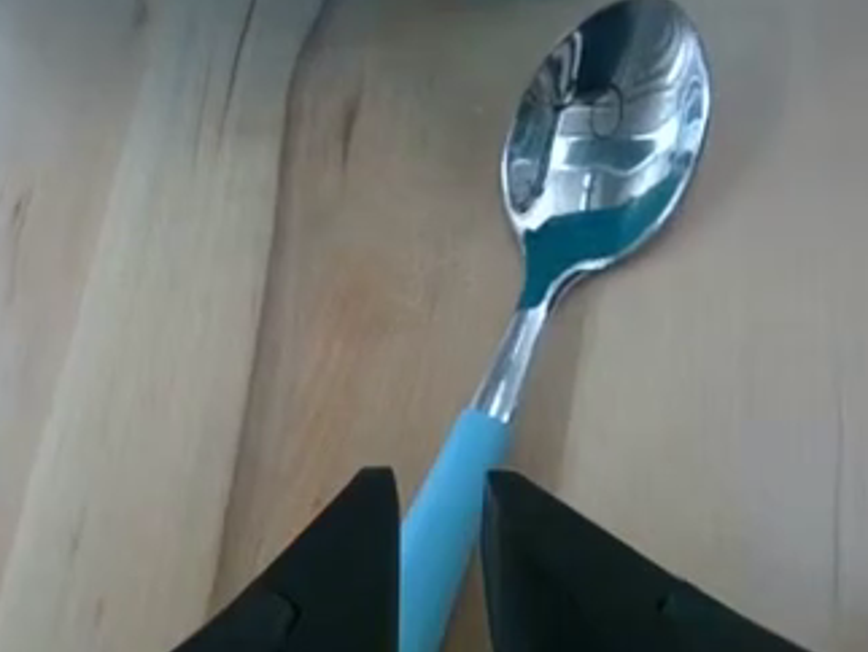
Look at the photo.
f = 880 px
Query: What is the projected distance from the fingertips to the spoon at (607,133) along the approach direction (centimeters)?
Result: Approx. 3.9 centimeters
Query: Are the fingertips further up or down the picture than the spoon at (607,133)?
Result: Down
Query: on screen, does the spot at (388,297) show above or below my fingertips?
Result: Above
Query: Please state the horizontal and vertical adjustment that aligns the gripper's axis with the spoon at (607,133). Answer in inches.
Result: Right 1.1 inches, then up 1.6 inches
